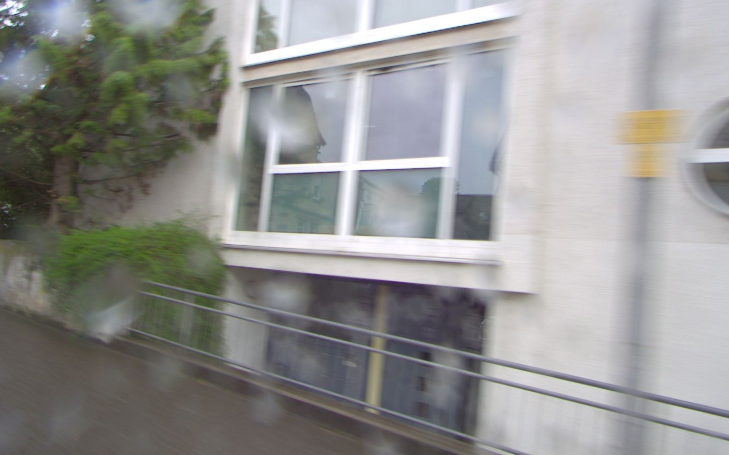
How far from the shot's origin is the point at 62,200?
7.13 meters

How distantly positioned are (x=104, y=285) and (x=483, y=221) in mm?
4795

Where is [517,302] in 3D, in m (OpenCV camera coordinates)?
(1.73, 0.82, 5.28)

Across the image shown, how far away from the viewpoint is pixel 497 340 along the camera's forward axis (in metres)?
5.29

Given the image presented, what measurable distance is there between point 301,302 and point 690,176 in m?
5.63

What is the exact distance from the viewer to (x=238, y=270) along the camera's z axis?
757 cm

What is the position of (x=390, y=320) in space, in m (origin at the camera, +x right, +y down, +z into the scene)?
(0.40, 1.35, 7.05)

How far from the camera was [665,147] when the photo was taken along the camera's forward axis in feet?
9.55

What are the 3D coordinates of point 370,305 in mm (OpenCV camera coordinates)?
(107, 1416, 8854)

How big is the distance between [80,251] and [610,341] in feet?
21.1

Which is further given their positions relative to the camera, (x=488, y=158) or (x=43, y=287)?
(x=43, y=287)

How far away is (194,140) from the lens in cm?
828

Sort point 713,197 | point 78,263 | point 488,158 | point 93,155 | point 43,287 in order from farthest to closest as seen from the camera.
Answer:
point 93,155 → point 43,287 → point 78,263 → point 488,158 → point 713,197

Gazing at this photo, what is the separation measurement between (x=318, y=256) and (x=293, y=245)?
0.54 metres

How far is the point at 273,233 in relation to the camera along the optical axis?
7.03 metres

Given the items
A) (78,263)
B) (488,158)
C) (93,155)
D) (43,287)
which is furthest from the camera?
(93,155)

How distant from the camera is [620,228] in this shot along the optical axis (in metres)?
4.90

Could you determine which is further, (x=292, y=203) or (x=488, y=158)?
(x=292, y=203)

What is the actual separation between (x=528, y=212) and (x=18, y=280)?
7.69m

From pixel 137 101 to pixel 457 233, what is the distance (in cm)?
428

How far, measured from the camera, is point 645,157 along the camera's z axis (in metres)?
2.95

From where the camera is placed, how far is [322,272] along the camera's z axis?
6410mm

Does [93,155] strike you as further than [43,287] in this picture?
Yes
